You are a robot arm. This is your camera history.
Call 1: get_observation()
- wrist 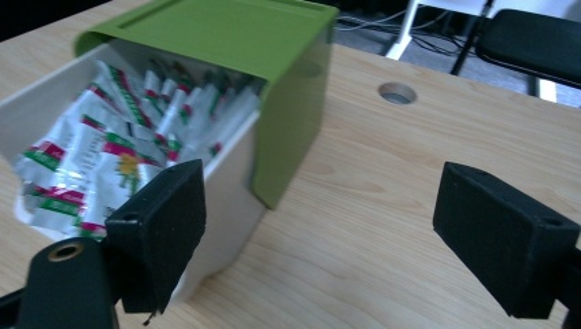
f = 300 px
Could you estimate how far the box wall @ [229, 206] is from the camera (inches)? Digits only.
7.1

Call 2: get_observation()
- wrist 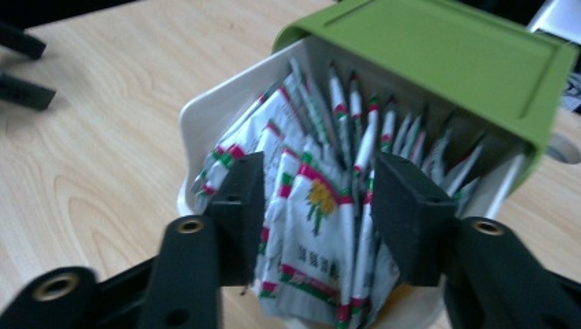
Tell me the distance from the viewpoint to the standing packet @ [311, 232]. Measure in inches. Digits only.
5.8

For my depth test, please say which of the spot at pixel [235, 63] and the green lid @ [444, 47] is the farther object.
spot at pixel [235, 63]

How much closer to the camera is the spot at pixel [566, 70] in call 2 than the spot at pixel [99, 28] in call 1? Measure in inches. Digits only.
1.1

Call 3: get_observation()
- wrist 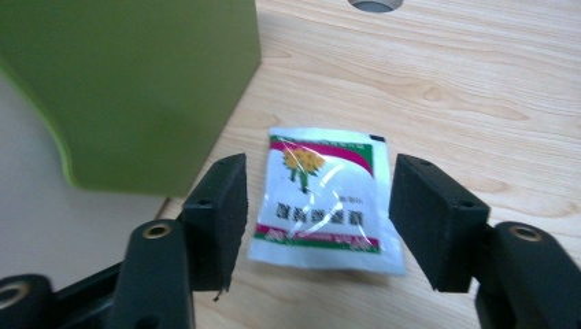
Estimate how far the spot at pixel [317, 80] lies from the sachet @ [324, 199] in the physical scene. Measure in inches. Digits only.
3.9

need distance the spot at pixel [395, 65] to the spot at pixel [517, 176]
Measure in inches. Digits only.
4.2

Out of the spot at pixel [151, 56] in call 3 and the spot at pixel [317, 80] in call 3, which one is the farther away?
spot at pixel [317, 80] in call 3

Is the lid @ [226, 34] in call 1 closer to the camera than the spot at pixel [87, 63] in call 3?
nope

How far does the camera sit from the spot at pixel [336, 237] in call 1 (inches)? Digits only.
9.6

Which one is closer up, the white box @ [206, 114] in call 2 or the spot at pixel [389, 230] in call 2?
spot at pixel [389, 230] in call 2

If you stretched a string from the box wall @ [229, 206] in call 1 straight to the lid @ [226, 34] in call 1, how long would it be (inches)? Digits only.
4.7

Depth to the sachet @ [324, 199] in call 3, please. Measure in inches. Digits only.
5.9

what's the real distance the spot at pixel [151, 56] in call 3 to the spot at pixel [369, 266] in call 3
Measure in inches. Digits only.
4.9

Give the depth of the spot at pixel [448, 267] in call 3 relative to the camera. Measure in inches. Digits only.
2.9

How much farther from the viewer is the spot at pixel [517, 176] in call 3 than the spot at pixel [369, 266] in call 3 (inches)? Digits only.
1.3

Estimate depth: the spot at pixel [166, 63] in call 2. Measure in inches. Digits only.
13.9

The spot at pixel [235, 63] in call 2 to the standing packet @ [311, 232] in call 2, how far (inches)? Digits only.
11.1

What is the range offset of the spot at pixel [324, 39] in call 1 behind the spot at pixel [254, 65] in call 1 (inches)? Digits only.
2.2

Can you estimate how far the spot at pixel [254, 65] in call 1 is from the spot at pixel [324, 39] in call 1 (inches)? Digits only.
3.3

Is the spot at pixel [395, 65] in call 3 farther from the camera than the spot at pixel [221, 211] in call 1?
yep

